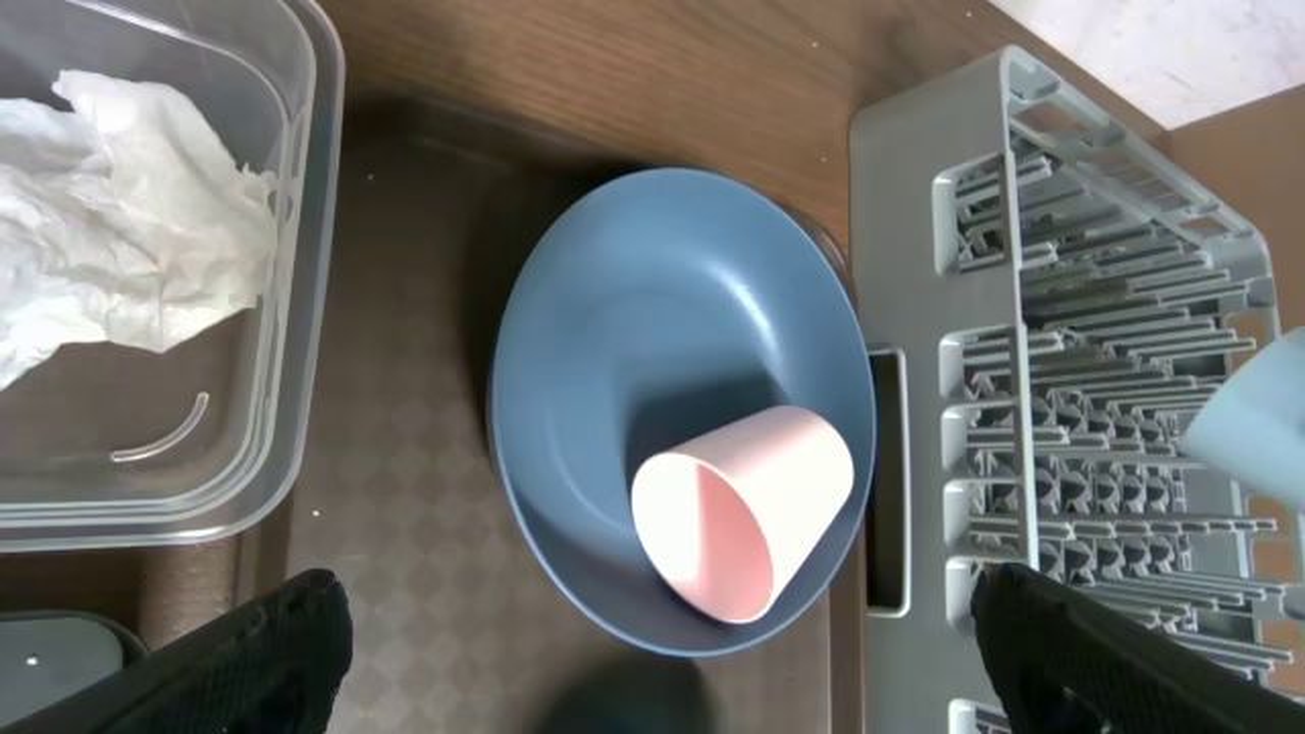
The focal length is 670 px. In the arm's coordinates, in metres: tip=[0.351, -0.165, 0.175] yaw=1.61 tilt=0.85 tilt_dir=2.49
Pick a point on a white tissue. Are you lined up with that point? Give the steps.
White tissue: pixel (137, 223)
Spot straight below the gripper: (360, 524)
Offset right in the picture ≈ -0.071 m
Offset up in the picture ≈ 0.078 m
Picture right, in the arm's axes = (cos(yaw), sin(yaw)) = (cos(1.61), sin(1.61)) = (-0.039, 0.999)
Picture up, in the arm's axes = (-sin(yaw), cos(yaw)) = (-0.999, -0.039)
Move = offset right · picture right + offset up · picture up = -0.071 · (-0.039, 0.999) + 0.078 · (-0.999, -0.039) = (-0.075, -0.074) m
New position = tip + move = (0.351, -0.165) + (-0.075, -0.074) = (0.276, -0.239) m
Length of the move = √((-0.075)² + (-0.074)²) = 0.105 m
Lined up (within 0.02 m)? 0.105 ≥ 0.02, so no
